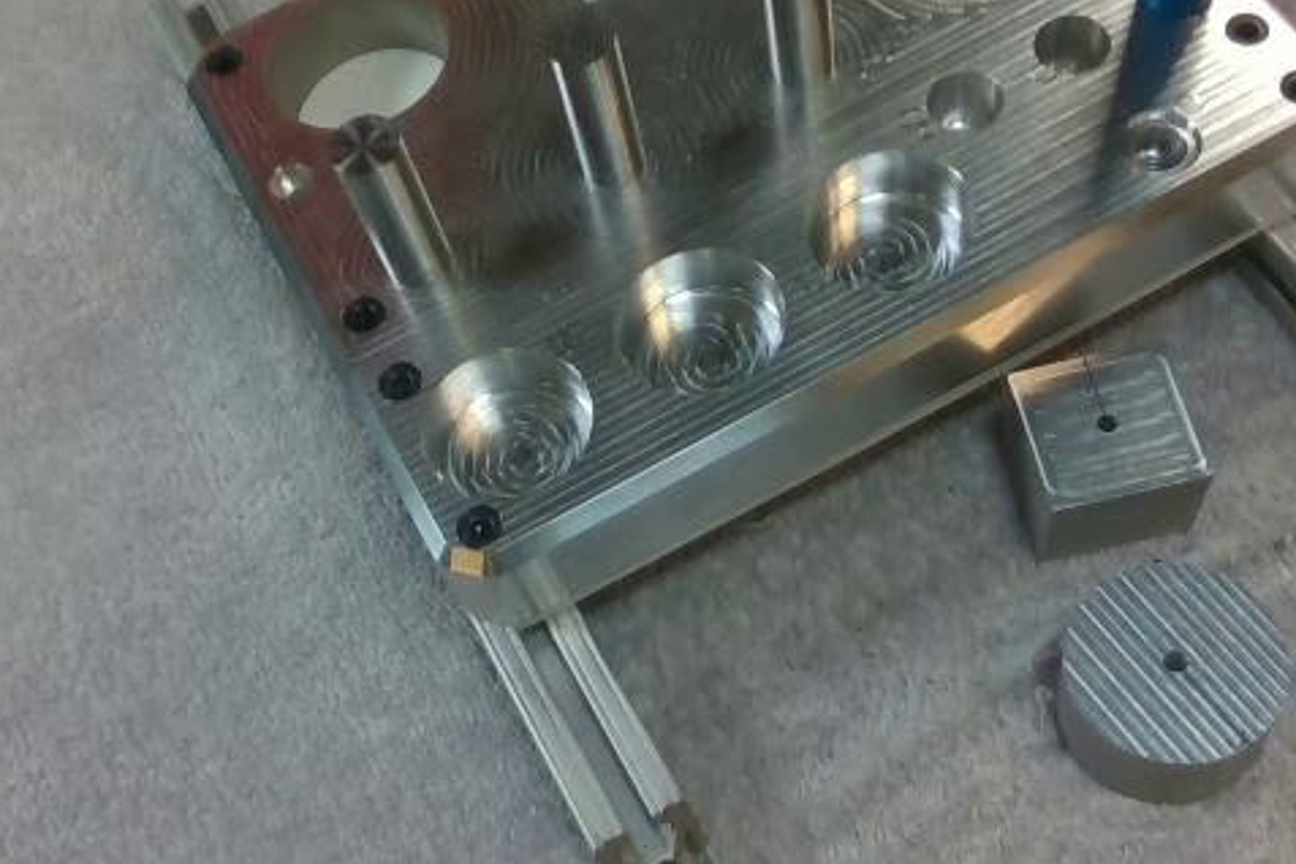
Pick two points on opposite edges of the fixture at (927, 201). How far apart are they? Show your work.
Real size: about 24.4 cm
Opposite edges: (394, 481), (1282, 16)
Size in pixels = sqrt((1282 - 394)^2 + (481 - 16)^2) = 1002 px
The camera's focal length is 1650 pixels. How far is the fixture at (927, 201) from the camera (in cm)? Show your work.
Depth = focal length * real size / size in pixels = 1650 * 24.4 / 1002 = 40.2 cm
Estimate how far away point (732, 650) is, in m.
0.42
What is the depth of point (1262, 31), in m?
0.41
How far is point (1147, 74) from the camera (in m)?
0.41
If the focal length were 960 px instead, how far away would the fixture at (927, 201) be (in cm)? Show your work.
Depth = focal length * real size / size in pixels = 960 * 24.4 / 1002 = 23.4 cm
